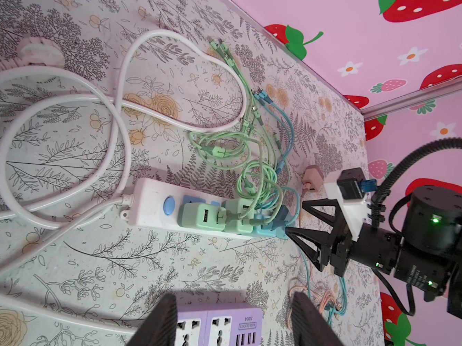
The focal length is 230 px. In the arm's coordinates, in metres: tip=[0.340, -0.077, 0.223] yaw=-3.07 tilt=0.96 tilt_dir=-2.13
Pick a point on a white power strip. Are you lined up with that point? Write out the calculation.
White power strip: pixel (159, 199)
Where the gripper would land, going straight down: (113, 259)
Gap right in the picture ≈ 0.034 m
Gap up in the picture ≈ 0.062 m
Picture right, in the arm's axes = (cos(yaw), sin(yaw)) = (cos(-3.07), sin(-3.07)) = (-0.997, -0.072)
Picture up, in the arm's axes = (-sin(yaw), cos(yaw)) = (0.072, -0.997)
Move = gap right × picture right + gap up × picture up = 0.034 × (-0.997, -0.072) + 0.062 × (0.072, -0.997) = (-0.029, -0.064) m
Goal = tip + move = (0.340, -0.077) + (-0.029, -0.064) = (0.311, -0.141) m
Distance to move = √((-0.029)² + (-0.064)²) = 0.070 m
Lined up (within 0.02 m)? 0.070 ≥ 0.02, so no
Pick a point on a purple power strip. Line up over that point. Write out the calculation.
Purple power strip: pixel (223, 325)
Where the gripper would land, going straight down: (113, 259)
Gap right in the picture ≈ 0.132 m
Gap up in the picture ≈ -0.080 m
Picture right, in the arm's axes = (cos(yaw), sin(yaw)) = (cos(-3.07), sin(-3.07)) = (-0.997, -0.072)
Picture up, in the arm's axes = (-sin(yaw), cos(yaw)) = (0.072, -0.997)
Move = gap right × picture right + gap up × picture up = 0.132 × (-0.997, -0.072) + (-0.080) × (0.072, -0.997) = (-0.137, 0.070) m
Goal = tip + move = (0.340, -0.077) + (-0.137, 0.070) = (0.203, -0.007) m
Distance to move = √((-0.137)² + 0.070²) = 0.154 m
Lined up to begin with (within 0.02 m)? 0.154 ≥ 0.02, so no
